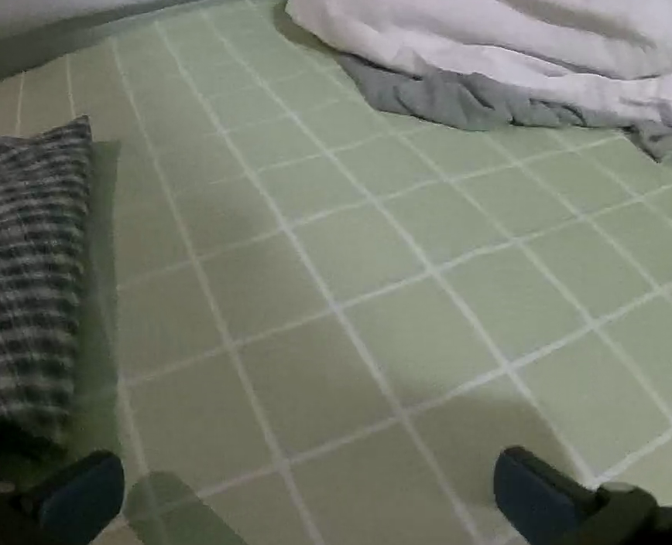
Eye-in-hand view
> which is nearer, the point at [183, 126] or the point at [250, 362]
the point at [250, 362]
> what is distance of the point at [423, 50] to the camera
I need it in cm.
29.9 cm
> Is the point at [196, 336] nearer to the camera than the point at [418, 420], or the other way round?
the point at [418, 420]
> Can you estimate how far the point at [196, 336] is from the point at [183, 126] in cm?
14.8 cm
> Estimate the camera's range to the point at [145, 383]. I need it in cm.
17.2 cm
